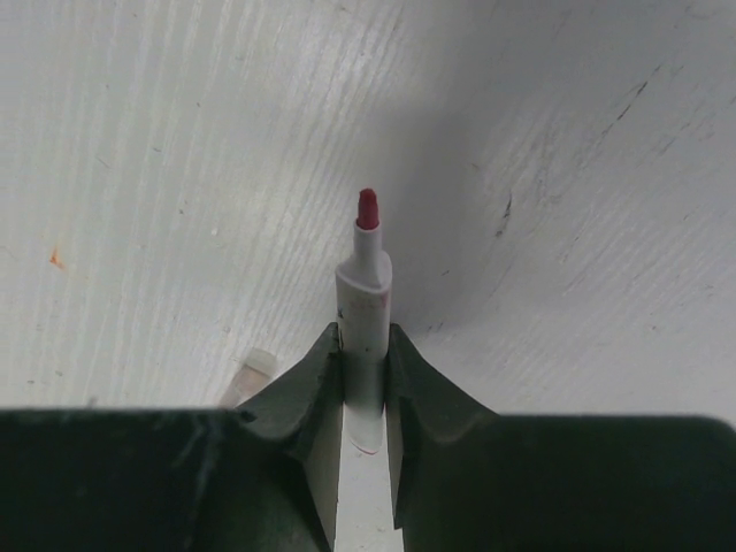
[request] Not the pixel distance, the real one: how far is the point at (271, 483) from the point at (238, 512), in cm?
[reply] 1.2 cm
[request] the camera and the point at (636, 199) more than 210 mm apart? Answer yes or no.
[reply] no
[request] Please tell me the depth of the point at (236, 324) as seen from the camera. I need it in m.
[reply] 0.158 m
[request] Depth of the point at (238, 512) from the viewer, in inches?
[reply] 1.5 in
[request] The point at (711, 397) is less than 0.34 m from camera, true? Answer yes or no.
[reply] yes
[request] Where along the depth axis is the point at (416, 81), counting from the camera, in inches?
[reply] 4.4 in
